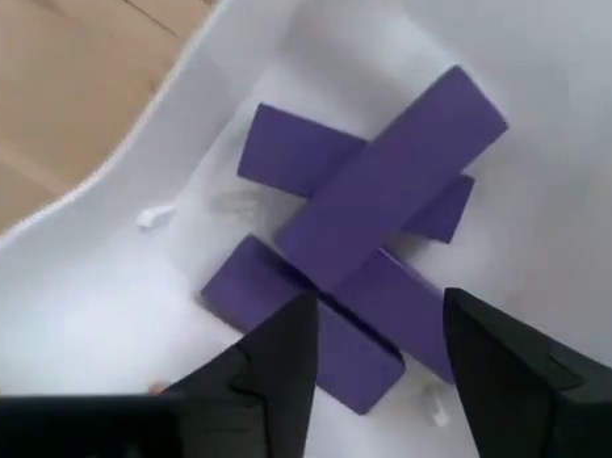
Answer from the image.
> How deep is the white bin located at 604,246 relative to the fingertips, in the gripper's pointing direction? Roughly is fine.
About 6cm
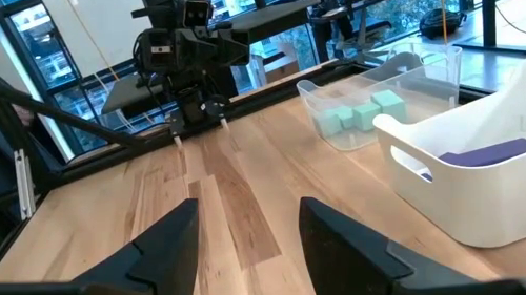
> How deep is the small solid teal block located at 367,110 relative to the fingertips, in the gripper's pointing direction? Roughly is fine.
About 34cm
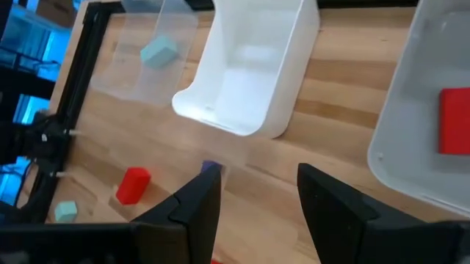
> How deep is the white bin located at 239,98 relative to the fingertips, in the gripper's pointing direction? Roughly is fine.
About 25cm
